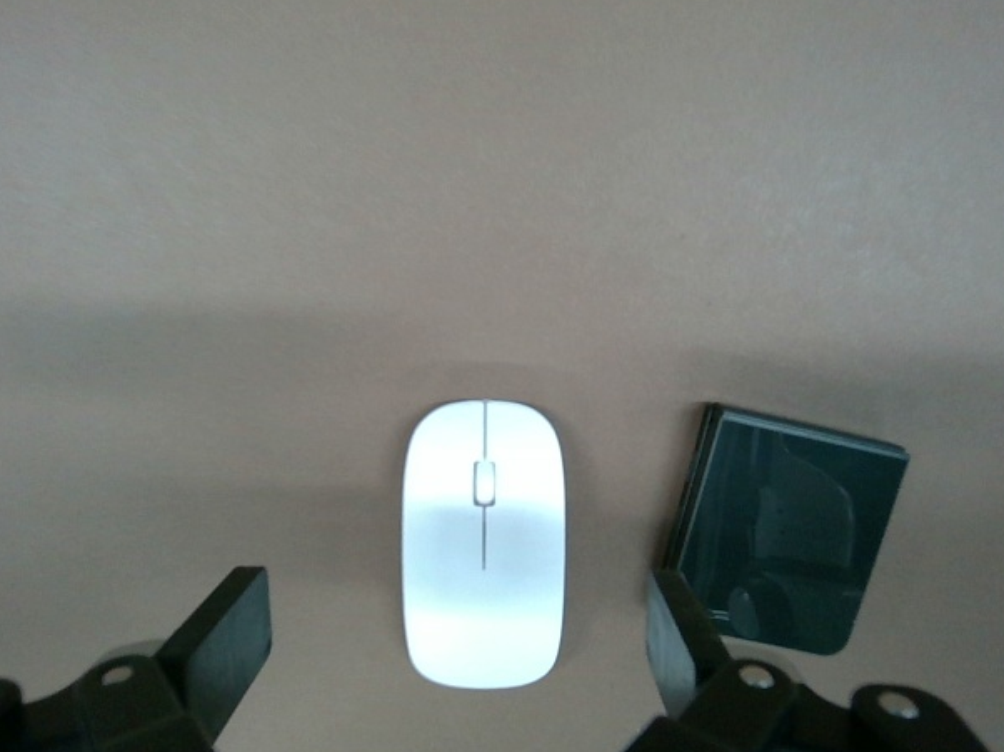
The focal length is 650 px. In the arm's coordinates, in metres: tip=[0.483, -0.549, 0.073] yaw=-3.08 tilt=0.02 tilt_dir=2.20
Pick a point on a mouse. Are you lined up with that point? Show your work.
Mouse: at (482, 476)
Spot straight below the gripper: (468, 541)
Gap right in the picture ~ 0.005 m
Gap up in the picture ~ 0.023 m
Picture right, in the arm's axes = (cos(yaw), sin(yaw)) = (cos(-3.08), sin(-3.08)) = (-0.998, -0.062)
Picture up, in the arm's axes = (-sin(yaw), cos(yaw)) = (0.062, -0.998)
Move = gap right * picture right + gap up * picture up = 0.005 * (-0.998, -0.062) + 0.023 * (0.062, -0.998) = (-0.004, -0.023) m
Target = tip + move = (0.483, -0.549) + (-0.004, -0.023) = (0.479, -0.572) m
Distance to move = sqrt((-0.004)**2 + (-0.023)**2) = 0.023 m
Lined up (within 0.02 m)? 0.023 >= 0.02, so no
